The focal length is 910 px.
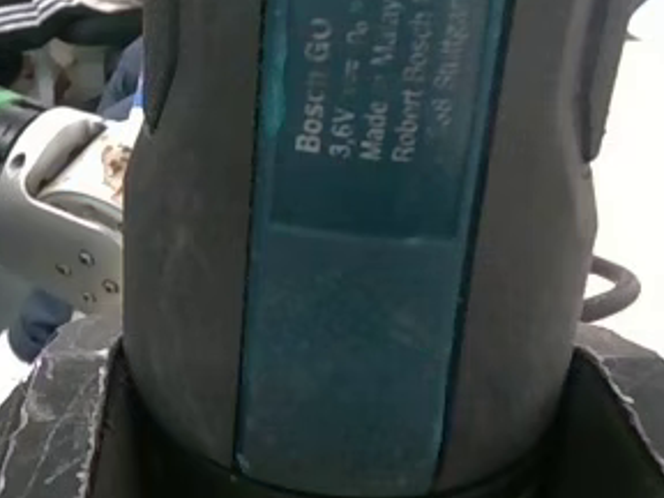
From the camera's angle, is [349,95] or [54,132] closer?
[349,95]

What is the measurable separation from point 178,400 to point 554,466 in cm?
3.4

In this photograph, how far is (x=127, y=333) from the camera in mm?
74

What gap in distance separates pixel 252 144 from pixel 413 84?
11mm

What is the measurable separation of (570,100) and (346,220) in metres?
0.017

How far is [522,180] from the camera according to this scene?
62mm

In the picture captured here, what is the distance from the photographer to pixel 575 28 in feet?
0.200

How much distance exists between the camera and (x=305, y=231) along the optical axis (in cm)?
6.2

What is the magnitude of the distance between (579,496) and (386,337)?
0.98 inches

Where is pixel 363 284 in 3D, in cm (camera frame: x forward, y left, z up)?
(6.3, -0.2, -0.2)

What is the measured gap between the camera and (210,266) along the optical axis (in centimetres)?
6.4

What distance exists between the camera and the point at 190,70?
0.202ft

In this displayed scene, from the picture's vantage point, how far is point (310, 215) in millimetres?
62

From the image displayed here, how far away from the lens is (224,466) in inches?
2.78

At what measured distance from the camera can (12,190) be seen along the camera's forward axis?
10.67 inches

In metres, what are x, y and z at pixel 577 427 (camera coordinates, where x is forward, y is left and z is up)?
(0.077, -0.020, -0.015)

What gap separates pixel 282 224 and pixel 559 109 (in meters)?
0.020

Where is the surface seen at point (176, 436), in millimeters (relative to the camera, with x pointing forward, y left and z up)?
(72, 12, -15)
